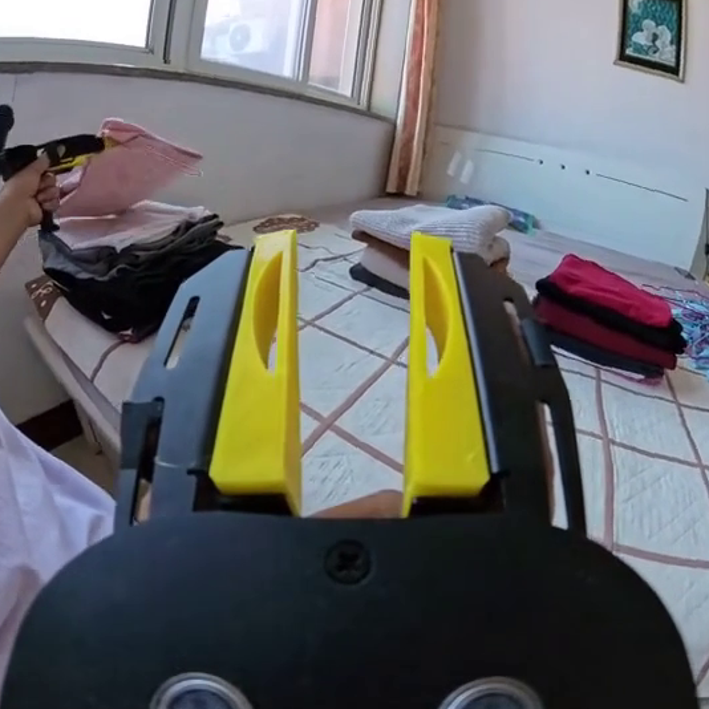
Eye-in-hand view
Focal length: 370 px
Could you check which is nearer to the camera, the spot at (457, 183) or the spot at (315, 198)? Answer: the spot at (315, 198)
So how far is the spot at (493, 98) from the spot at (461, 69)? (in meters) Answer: About 0.32 m apart.
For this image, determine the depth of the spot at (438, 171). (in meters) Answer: About 2.48 m.
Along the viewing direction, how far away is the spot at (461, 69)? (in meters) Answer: I'd say 2.05 m.
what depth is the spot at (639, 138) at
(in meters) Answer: Maybe 1.71 m.
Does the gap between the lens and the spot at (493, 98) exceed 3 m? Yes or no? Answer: No
